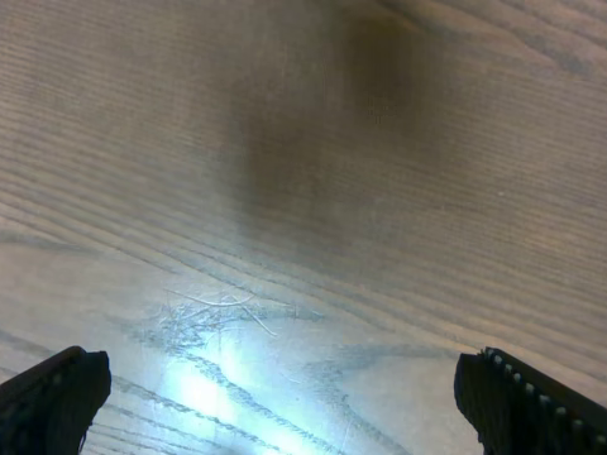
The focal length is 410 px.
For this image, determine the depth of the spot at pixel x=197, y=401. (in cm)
That's 24.2 cm.

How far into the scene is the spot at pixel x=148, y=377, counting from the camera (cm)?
Close to 24.1 cm.

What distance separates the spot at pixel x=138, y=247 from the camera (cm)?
Roughly 24.1 cm.

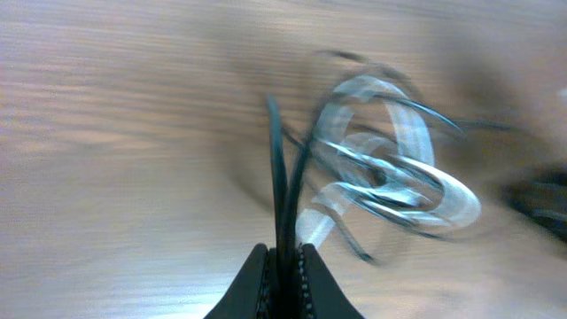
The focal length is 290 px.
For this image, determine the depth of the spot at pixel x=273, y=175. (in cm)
That's 32.6 cm.

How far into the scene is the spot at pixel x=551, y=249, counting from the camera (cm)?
Close to 40.1 cm.

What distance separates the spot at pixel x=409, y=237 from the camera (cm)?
Roughly 34.9 cm.

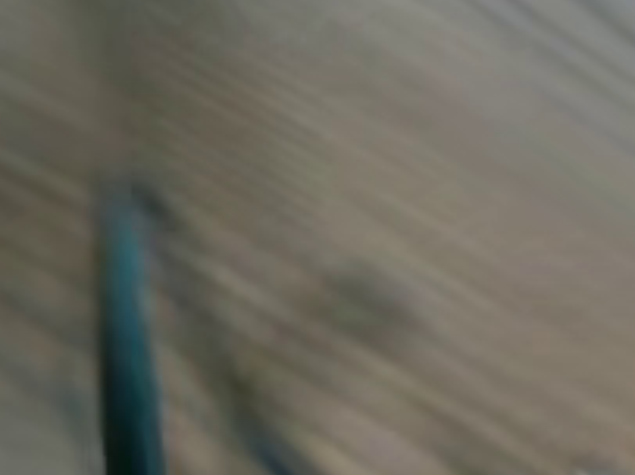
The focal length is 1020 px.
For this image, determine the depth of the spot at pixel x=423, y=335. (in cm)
That's 36.2 cm.

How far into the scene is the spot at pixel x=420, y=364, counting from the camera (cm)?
Close to 35.9 cm.

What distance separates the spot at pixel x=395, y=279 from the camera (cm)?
Roughly 36.1 cm.

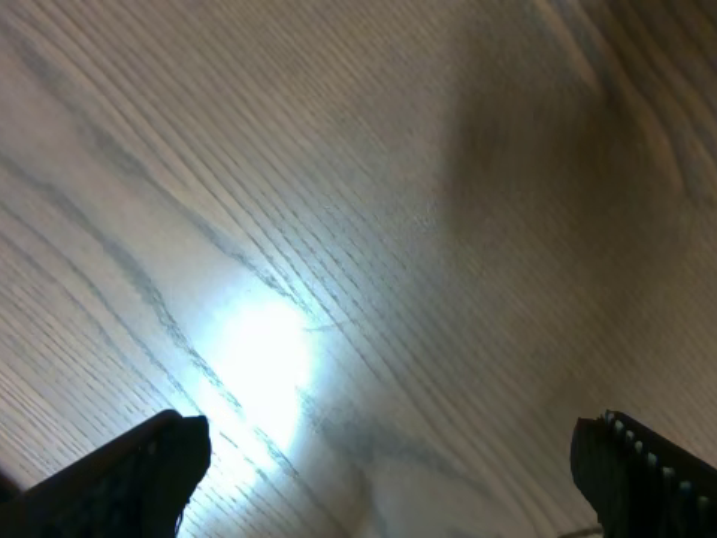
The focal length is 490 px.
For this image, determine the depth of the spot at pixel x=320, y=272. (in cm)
That's 25.7 cm.

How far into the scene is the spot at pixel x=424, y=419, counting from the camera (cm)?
Close to 26.4 cm.

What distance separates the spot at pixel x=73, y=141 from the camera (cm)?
Roughly 26.0 cm.

